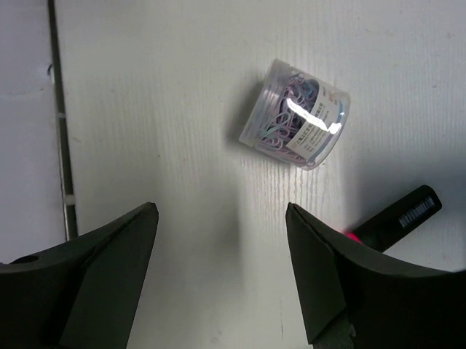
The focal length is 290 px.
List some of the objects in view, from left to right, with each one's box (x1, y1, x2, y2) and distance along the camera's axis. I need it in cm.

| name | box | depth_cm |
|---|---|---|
| clear plastic paperclip jar | [240, 60, 350, 170] | 16.8 |
| black marker | [345, 185, 442, 252] | 21.9 |

